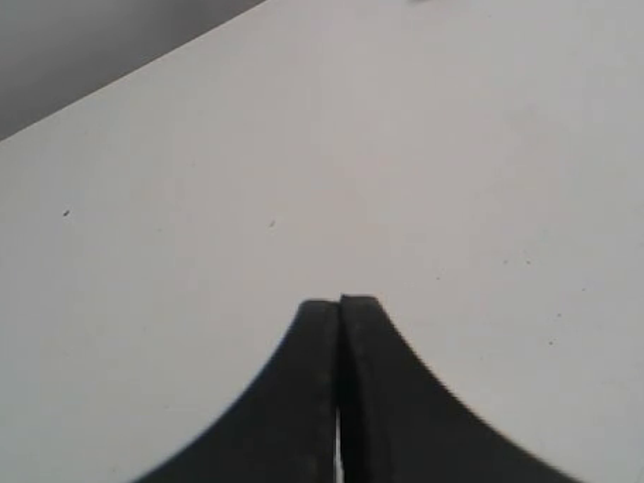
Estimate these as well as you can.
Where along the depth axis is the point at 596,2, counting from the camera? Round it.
The depth is 0.41 meters.
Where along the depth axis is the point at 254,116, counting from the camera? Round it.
The depth is 0.49 meters.
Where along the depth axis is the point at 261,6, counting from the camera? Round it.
The depth is 0.60 meters.
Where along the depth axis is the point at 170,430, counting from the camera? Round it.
The depth is 0.34 meters.
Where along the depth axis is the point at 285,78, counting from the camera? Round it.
The depth is 0.51 meters.
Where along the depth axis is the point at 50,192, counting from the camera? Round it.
The depth is 0.54 meters.
